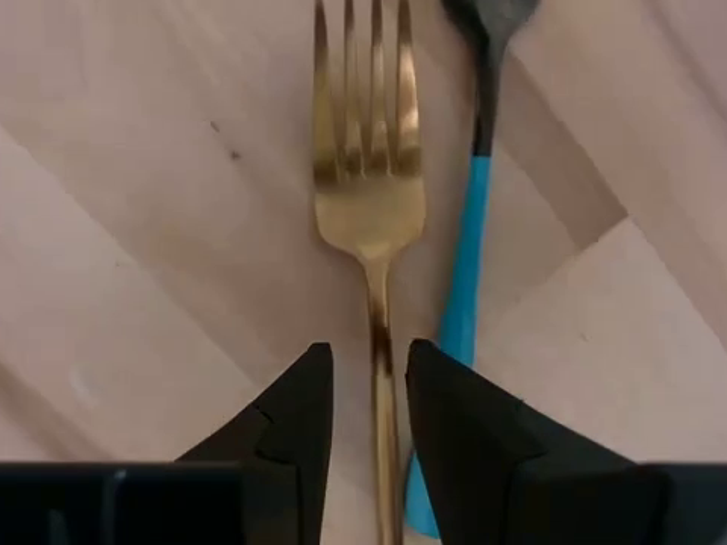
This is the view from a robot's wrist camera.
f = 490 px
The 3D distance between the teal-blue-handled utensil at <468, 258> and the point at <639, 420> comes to 0.06 metres.
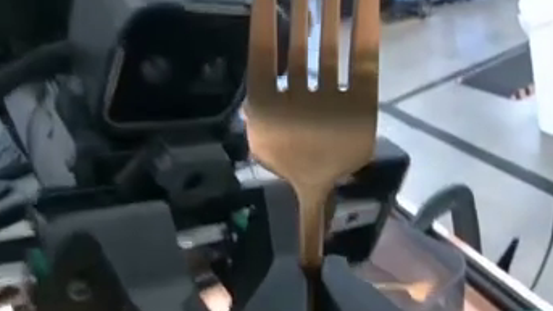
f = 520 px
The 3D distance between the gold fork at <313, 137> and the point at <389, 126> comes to 2.77 metres.
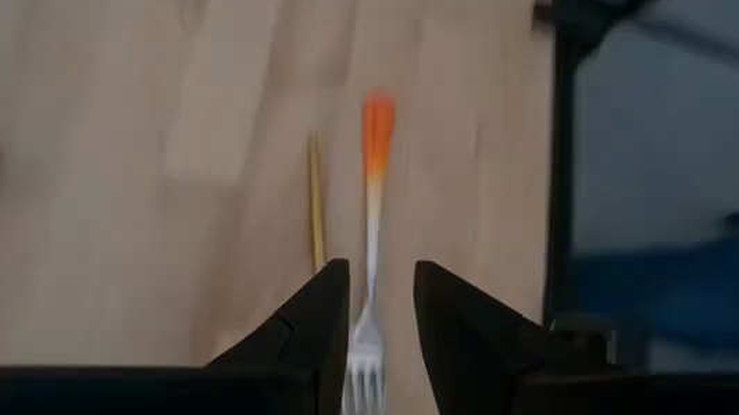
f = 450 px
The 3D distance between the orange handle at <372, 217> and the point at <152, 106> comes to 0.14 metres.
